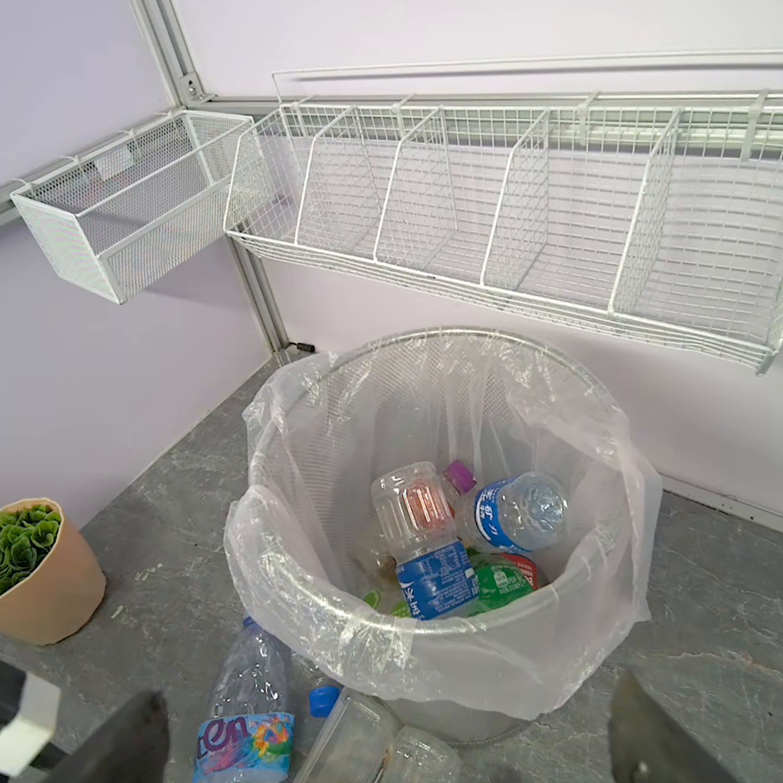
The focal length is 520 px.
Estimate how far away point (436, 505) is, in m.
0.499
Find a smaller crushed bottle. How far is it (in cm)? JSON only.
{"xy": [433, 568], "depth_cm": 43.6}
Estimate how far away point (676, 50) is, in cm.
40.3
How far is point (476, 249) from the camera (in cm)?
62.4
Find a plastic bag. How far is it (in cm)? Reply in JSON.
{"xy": [484, 398], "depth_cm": 46.3}
